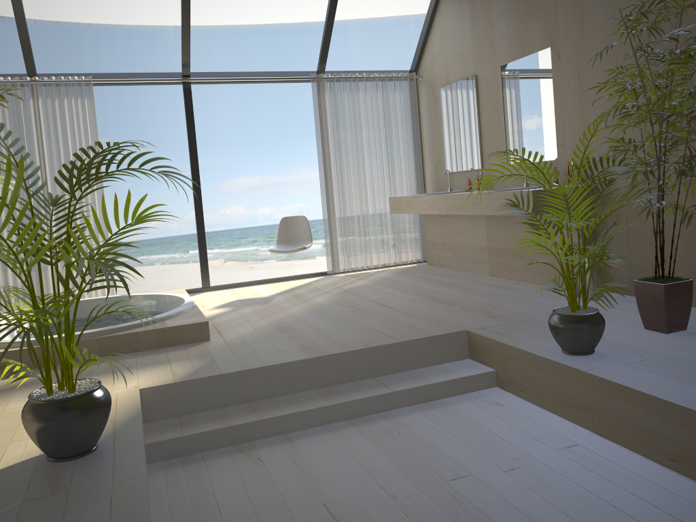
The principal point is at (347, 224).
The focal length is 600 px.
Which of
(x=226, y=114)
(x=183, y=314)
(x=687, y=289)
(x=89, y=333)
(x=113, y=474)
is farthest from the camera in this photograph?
(x=226, y=114)

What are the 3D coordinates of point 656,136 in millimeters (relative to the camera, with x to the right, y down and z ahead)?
(1567, -447, 3058)

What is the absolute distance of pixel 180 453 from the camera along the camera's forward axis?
2723 mm

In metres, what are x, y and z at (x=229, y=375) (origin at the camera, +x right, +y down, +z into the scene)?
(-0.60, 0.77, 3.06)

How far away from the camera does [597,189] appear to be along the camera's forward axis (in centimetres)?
300

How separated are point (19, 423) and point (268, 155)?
14.0m

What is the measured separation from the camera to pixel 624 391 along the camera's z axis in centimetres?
243

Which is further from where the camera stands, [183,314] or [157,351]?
[183,314]

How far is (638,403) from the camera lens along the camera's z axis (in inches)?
93.1

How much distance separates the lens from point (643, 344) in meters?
2.96

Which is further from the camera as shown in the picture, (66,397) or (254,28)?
(254,28)

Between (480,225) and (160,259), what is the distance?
11835mm

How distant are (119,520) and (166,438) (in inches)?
41.3

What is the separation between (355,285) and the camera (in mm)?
5585

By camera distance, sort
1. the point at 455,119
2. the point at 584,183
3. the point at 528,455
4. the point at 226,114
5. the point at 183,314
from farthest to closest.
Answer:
the point at 226,114
the point at 455,119
the point at 183,314
the point at 584,183
the point at 528,455

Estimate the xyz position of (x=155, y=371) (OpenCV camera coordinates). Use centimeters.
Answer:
(-102, 78, 321)

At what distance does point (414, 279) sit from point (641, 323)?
2474 millimetres

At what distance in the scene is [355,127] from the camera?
632 cm

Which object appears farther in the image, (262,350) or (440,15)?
(440,15)

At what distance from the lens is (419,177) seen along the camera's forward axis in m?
6.63

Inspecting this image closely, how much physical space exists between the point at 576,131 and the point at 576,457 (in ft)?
8.90

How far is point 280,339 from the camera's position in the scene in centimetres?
370

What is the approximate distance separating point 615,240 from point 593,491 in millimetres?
2421
